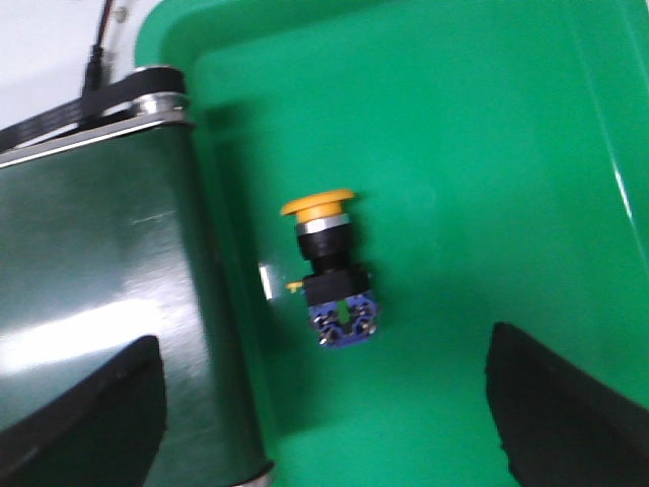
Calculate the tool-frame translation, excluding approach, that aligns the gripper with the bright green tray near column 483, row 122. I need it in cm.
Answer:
right 8.8 cm, up 2.9 cm
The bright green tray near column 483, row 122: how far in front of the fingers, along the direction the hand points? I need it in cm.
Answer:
19.2 cm
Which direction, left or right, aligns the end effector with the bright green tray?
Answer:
right
